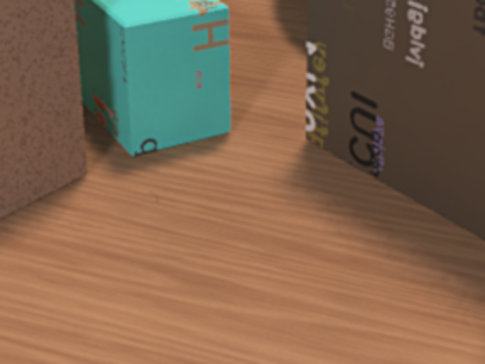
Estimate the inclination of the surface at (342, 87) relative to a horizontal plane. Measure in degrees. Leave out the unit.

90

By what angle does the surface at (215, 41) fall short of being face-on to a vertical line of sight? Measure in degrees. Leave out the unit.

90

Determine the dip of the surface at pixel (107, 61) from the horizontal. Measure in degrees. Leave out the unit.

90

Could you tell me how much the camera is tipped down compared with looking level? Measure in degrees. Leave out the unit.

30

